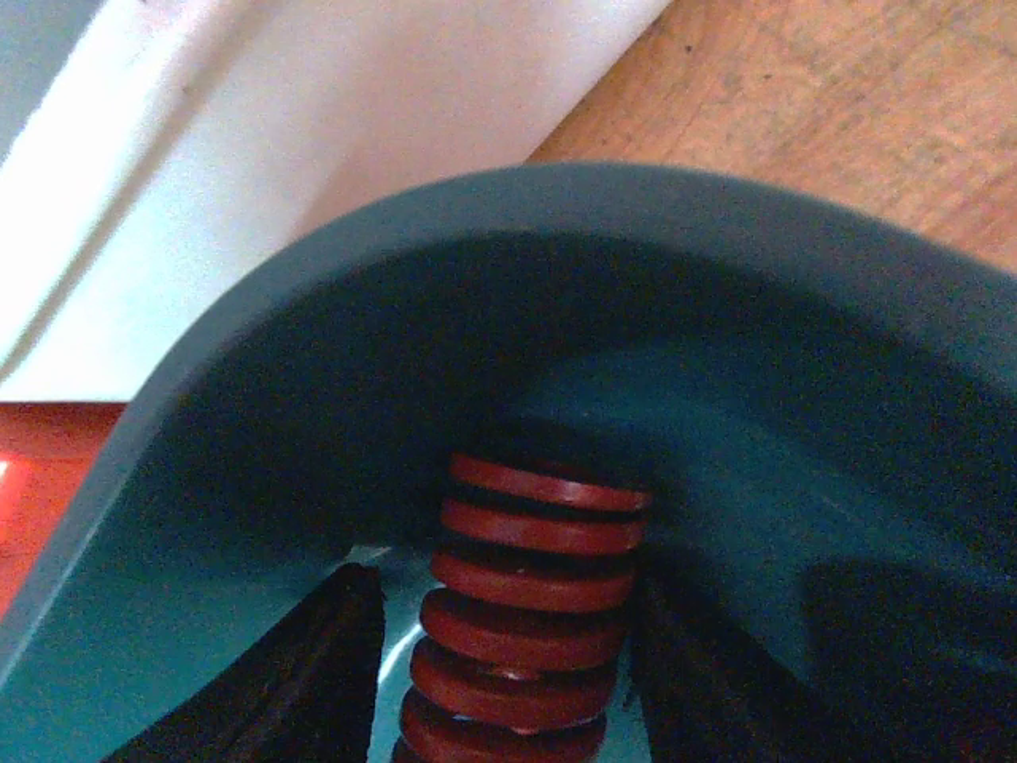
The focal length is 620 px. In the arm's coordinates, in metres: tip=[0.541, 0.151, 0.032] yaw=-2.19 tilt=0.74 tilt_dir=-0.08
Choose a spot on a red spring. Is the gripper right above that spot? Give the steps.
Red spring: pixel (525, 623)
Where the gripper would land: (509, 591)
Offset right in the picture ≈ 0.008 m
Offset up in the picture ≈ -0.001 m
Picture right, in the arm's axes = (cos(yaw), sin(yaw)) = (cos(-2.19), sin(-2.19)) = (-0.580, -0.814)
Picture up, in the arm's axes = (-sin(yaw), cos(yaw)) = (0.814, -0.580)
Move = offset right × picture right + offset up × picture up = 0.008 × (-0.580, -0.814) + (-0.001) × (0.814, -0.580) = (-0.005, -0.006) m
Goal = tip + move = (0.541, 0.151) + (-0.005, -0.006) = (0.536, 0.145) m
Length of the move = √((-0.005)² + (-0.006)²) = 0.008 m
Lined up (within 0.02 m)? 0.008 < 0.02, so yes
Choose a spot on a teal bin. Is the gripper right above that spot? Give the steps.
Teal bin: pixel (248, 469)
Where the gripper would land: (509, 591)
Offset right in the picture ≈ -0.014 m
Offset up in the picture ≈ 0.018 m
Picture right, in the arm's axes = (cos(yaw), sin(yaw)) = (cos(-2.19), sin(-2.19)) = (-0.580, -0.814)
Picture up, in the arm's axes = (-sin(yaw), cos(yaw)) = (0.814, -0.580)
Move = offset right × picture right + offset up × picture up = -0.014 × (-0.580, -0.814) + 0.018 × (0.814, -0.580) = (0.023, 0.001) m
Goal = tip + move = (0.541, 0.151) + (0.023, 0.001) = (0.564, 0.152) m
Length of the move = √(0.023² + 0.001²) = 0.023 m
Lined up (within 0.02 m)? 0.023 ≥ 0.02, so no
